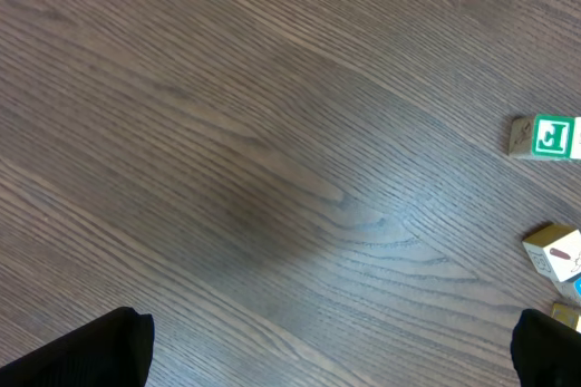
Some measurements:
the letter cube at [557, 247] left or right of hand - right
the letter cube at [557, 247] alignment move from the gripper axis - 17.9 centimeters to the right / 7.7 centimeters down
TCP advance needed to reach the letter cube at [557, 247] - 15.7 centimeters
